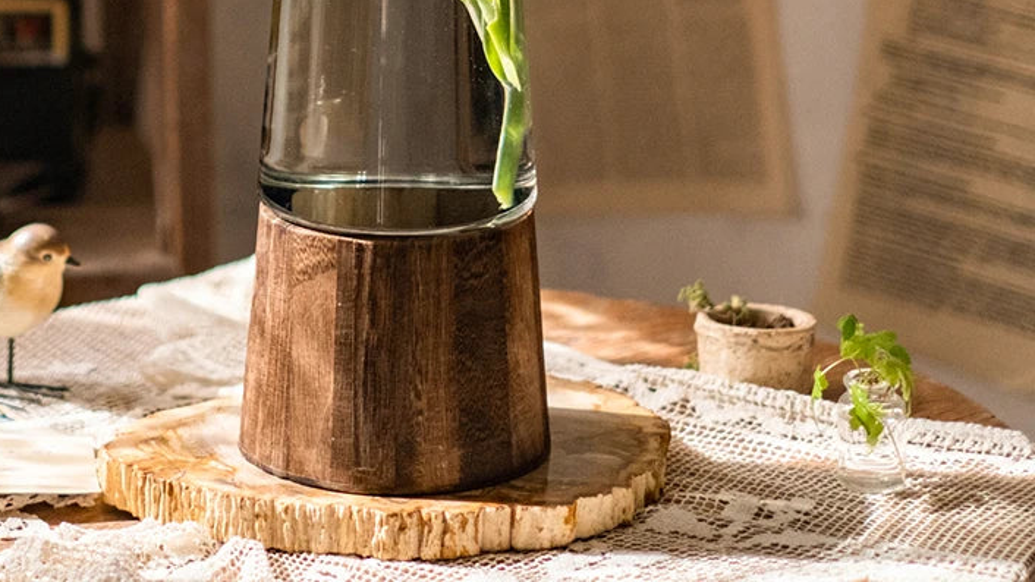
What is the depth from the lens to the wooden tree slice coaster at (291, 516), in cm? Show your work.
Edges: (101, 491), (667, 463)
Physical size parallel to the image plane ≈ 26.6 cm
Size in pixels = √((667 - 101)² + (491 - 463)²) = 567 px
Focal length ≈ 3720 px
Distance from the camera = focal length · physical size / size in pixels = 3720 · 26.6 / 567 = 174.5 cm
